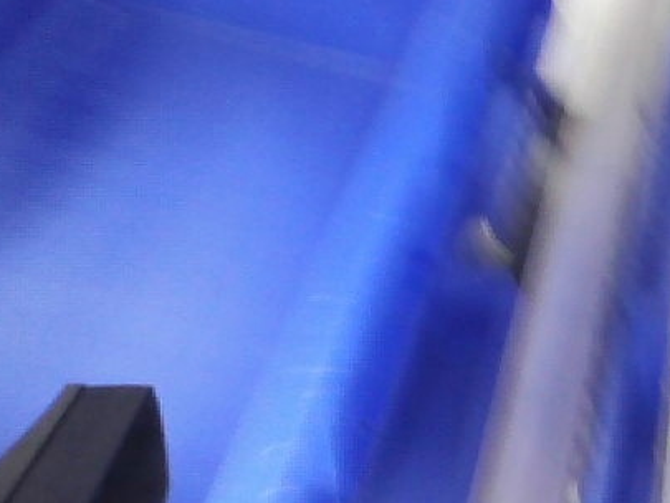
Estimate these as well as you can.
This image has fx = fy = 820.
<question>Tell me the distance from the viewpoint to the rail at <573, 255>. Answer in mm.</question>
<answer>approx. 403mm</answer>
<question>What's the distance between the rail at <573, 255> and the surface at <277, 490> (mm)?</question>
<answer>approx. 262mm</answer>
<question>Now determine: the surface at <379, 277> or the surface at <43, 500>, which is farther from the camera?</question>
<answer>the surface at <379, 277></answer>
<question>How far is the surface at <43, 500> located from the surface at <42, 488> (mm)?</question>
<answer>approx. 2mm</answer>
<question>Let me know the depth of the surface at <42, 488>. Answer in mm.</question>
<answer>approx. 94mm</answer>
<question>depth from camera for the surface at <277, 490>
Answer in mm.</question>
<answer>approx. 183mm</answer>
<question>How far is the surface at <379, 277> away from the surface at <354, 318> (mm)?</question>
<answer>approx. 15mm</answer>
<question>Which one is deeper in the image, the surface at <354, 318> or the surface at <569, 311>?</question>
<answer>the surface at <569, 311></answer>
